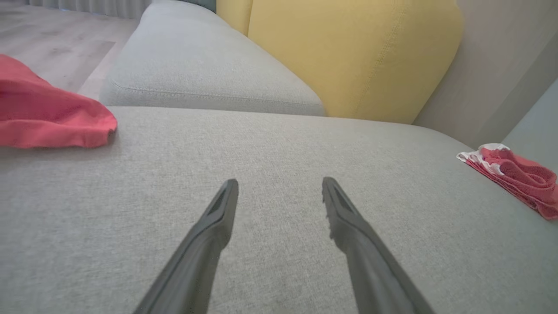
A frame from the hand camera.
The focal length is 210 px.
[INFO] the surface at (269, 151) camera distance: 9.9in
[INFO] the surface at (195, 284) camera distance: 2.4in
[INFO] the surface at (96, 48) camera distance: 58.9in
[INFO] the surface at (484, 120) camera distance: 22.8in
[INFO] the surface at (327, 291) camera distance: 5.5in
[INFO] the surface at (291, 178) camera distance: 8.6in
